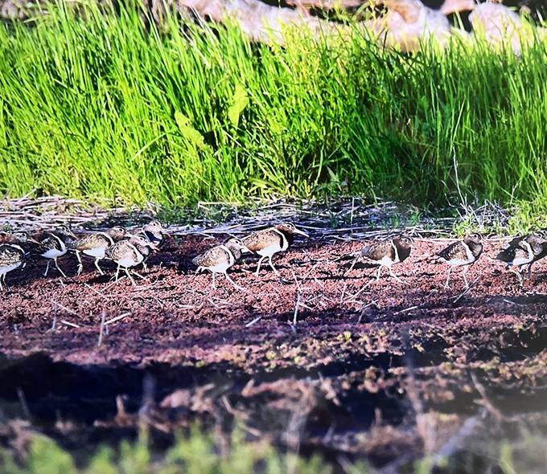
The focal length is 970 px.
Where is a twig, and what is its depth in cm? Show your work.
Location: (101, 328)
Edges: (99, 346), (104, 310)
Apparent size = sqrt((104 - 99)^2 + (346 - 310)^2) = 36 px
Real size ≈ 12.3 cm
Distance from the camera = focal length * real size / apparent size = 970 * 12.3 / 36 = 331.4 cm
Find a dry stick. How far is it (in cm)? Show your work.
Location: (458, 438)
Edges: (432, 466), (486, 409)
Apparent size = sqrt((486 - 432)^2 + (466 - 409)^2) = 79 px
Real size ≈ 21.9 cm
Distance from the camera = focal length * real size / apparent size = 970 * 21.9 / 79 = 268.9 cm
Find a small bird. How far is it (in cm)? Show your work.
Location: (271, 242)
Edges: (252, 251), (298, 229)
Apparent size = sqrt((298 - 252)^2 + (251 - 229)^2) = 51 px
Real size ≈ 19.9 cm
Distance from the camera = focal length * real size / apparent size = 970 * 19.9 / 51 = 378.5 cm
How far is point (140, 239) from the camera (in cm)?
387.5
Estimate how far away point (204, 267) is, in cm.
373.1
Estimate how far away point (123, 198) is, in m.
4.168
